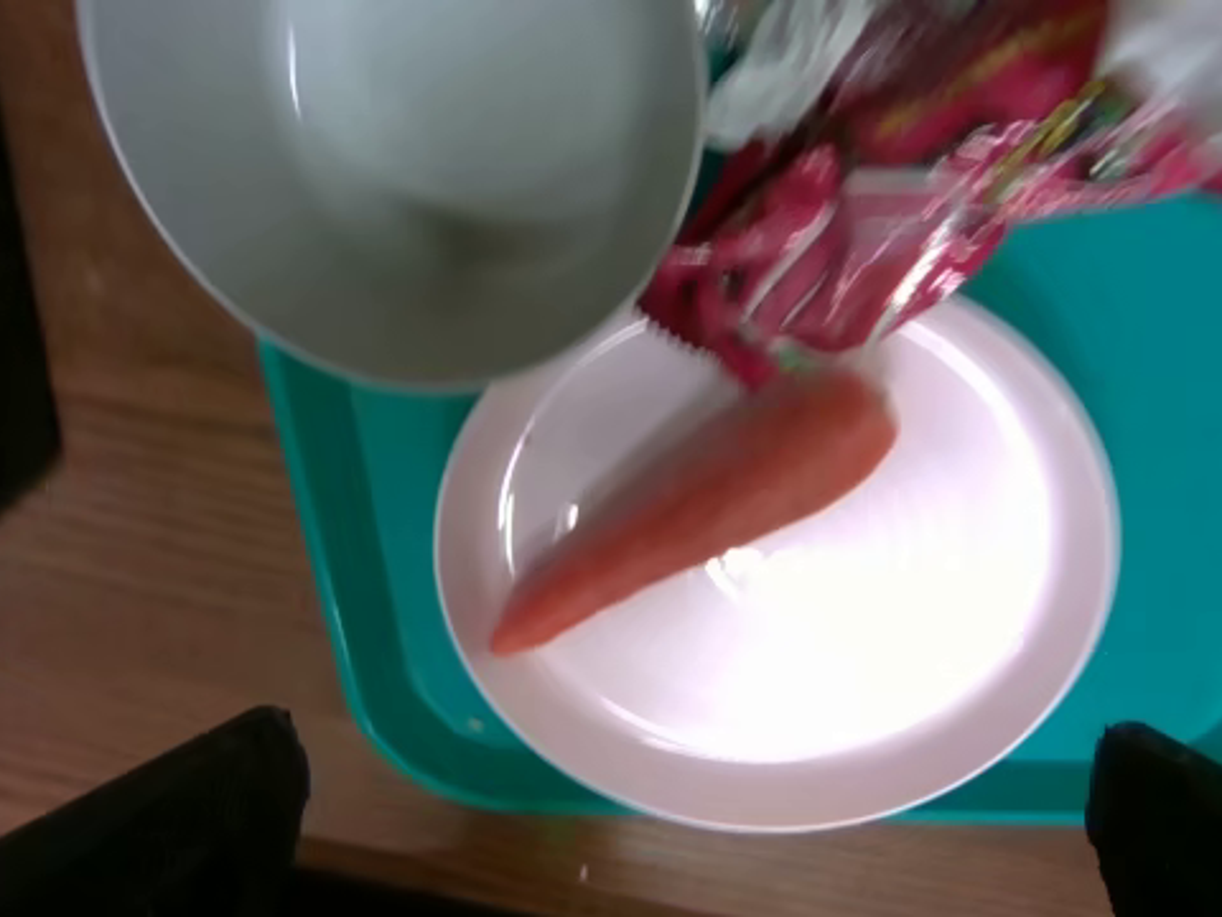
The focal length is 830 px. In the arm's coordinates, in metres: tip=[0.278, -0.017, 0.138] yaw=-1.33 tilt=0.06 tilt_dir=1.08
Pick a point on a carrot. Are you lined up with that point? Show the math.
Carrot: at (785, 454)
Spot straight below the gripper: (721, 376)
Error right in the picture ≈ 0.016 m
Error up in the picture ≈ -0.011 m
Picture right, in the arm's axes = (cos(yaw), sin(yaw)) = (cos(-1.33), sin(-1.33)) = (0.238, -0.971)
Picture up, in the arm's axes = (-sin(yaw), cos(yaw)) = (0.971, 0.238)
Move = error right · picture right + error up · picture up = 0.016 · (0.238, -0.971) + (-0.011) · (0.971, 0.238) = (-0.007, -0.018) m
New position = tip + move = (0.278, -0.017) + (-0.007, -0.018) = (0.271, -0.035) m
Length of the move = √((-0.007)² + (-0.018)²) = 0.019 m
Lined up (within 0.02 m)? 0.019 < 0.02, so yes
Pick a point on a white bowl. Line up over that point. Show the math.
White bowl: at (411, 161)
Spot straight below the gripper: (721, 376)
Error right in the picture ≈ -0.077 m
Error up in the picture ≈ 0.055 m
Picture right, in the arm's axes = (cos(yaw), sin(yaw)) = (cos(-1.33), sin(-1.33)) = (0.238, -0.971)
Picture up, in the arm's axes = (-sin(yaw), cos(yaw)) = (0.971, 0.238)
Move = error right · picture right + error up · picture up = -0.077 · (0.238, -0.971) + 0.055 · (0.971, 0.238) = (0.035, 0.088) m
New position = tip + move = (0.278, -0.017) + (0.035, 0.088) = (0.313, 0.071) m
Length of the move = √(0.035² + 0.088²) = 0.095 m
Lined up to begin with (within 0.02 m)? 0.095 ≥ 0.02, so no
